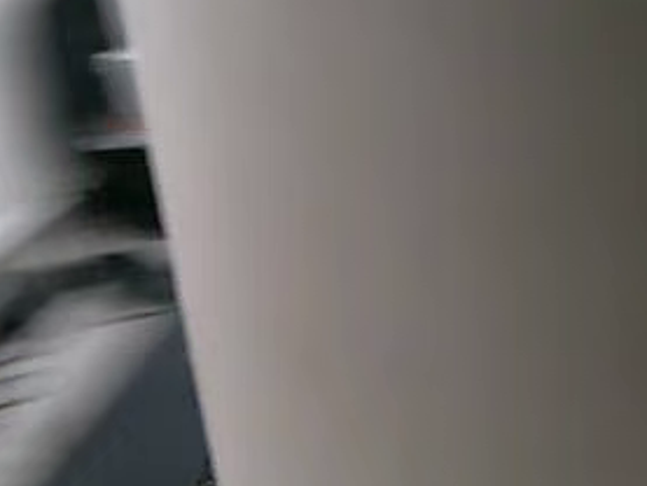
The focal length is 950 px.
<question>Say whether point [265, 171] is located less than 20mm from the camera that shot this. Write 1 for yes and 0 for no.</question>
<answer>0</answer>
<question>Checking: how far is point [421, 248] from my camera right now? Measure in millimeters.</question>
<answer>41mm</answer>
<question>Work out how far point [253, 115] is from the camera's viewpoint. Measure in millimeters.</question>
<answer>41mm</answer>
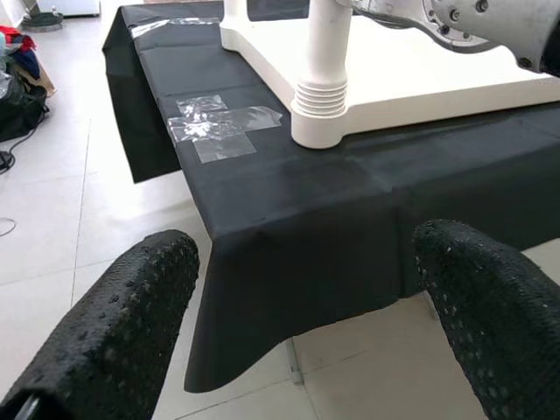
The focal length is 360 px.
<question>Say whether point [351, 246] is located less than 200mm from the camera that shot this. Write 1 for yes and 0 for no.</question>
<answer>0</answer>
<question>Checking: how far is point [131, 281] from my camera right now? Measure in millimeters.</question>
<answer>70mm</answer>
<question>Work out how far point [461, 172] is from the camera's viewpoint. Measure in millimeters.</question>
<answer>290mm</answer>
